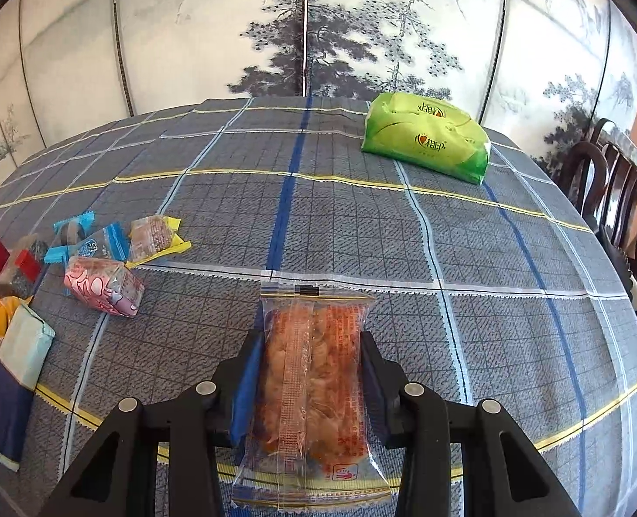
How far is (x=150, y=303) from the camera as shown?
0.443 ft

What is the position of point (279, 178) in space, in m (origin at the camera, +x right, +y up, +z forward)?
(-0.034, 0.069, 0.223)

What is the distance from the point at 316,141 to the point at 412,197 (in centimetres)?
13.0

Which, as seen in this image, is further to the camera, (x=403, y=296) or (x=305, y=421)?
(x=403, y=296)

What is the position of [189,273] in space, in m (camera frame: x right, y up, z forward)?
(-0.079, -0.009, 0.151)

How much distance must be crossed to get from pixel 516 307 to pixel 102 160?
1.622ft

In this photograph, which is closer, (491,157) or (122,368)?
(122,368)

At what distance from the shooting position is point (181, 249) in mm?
145

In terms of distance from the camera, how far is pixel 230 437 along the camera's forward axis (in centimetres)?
5.9

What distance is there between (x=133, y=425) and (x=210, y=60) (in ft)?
2.252

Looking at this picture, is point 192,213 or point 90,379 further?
point 192,213

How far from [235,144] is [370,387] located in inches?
10.92

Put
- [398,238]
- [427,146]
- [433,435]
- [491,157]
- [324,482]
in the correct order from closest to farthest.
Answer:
1. [433,435]
2. [324,482]
3. [398,238]
4. [427,146]
5. [491,157]

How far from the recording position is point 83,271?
0.108 meters

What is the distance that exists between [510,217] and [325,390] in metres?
0.241

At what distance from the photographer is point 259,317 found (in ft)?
0.442

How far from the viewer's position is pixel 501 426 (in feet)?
0.173

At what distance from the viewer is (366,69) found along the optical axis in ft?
1.623

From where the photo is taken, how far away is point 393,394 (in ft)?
0.246

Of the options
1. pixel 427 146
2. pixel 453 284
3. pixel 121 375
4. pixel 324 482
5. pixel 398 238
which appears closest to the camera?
pixel 324 482

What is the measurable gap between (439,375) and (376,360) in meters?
0.051

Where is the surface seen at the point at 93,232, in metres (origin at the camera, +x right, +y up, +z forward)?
(-0.197, 0.026, 0.174)

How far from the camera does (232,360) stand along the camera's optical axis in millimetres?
90
